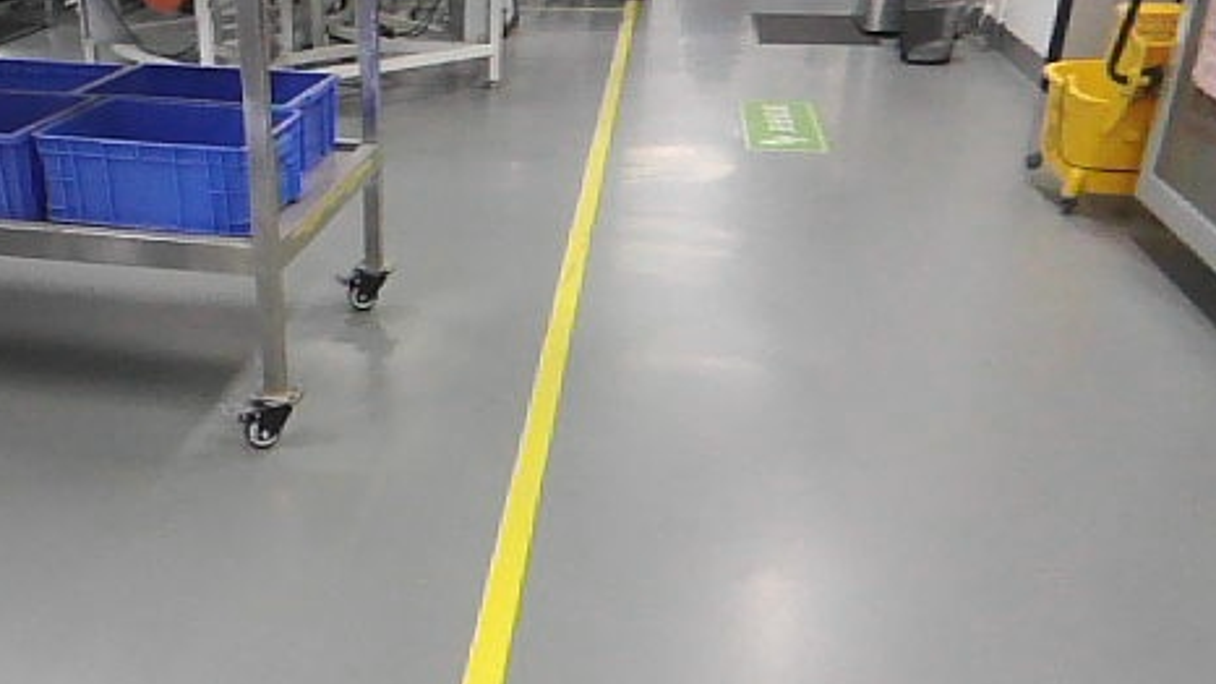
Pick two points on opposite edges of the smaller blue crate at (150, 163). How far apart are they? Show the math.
Actual span ≈ 38.7 cm
Edges: (41, 156), (249, 171)
Apparent span = √((249 − 41)² + (171 − 156)²) = 209 px
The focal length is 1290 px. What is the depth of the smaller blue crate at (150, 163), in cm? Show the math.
Distance = focal length × actual span ÷ apparent span = 1290 × 38.7 ÷ 209 = 238.9 cm
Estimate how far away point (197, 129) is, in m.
2.548
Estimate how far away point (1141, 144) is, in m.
3.600
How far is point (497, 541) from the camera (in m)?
2.156
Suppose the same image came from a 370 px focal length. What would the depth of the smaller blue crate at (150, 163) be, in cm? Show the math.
Distance = focal length × actual span ÷ apparent span = 370 × 38.7 ÷ 209 = 68.5 cm
